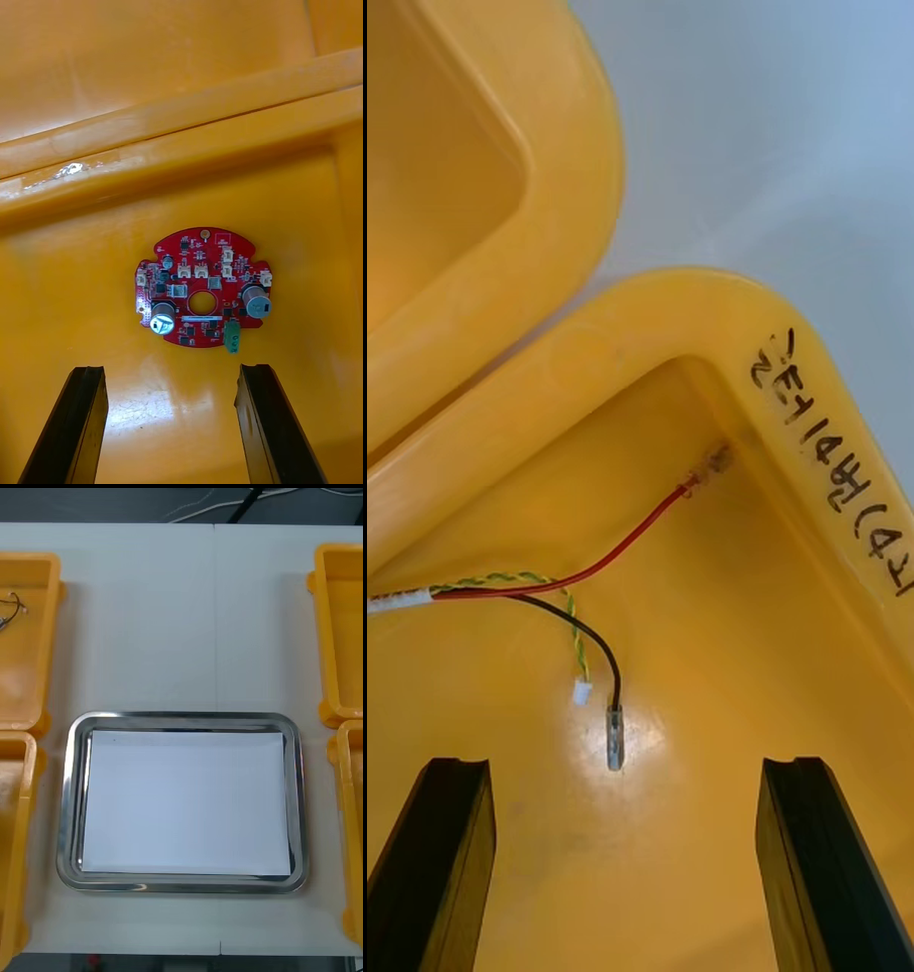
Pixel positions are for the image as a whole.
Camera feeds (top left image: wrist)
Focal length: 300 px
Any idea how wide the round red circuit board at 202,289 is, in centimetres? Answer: approximately 8.6 cm
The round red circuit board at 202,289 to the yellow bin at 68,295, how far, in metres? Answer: approximately 0.095 m
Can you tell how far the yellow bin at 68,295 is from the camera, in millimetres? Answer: approximately 210 mm
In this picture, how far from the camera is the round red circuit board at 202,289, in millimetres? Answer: approximately 199 mm
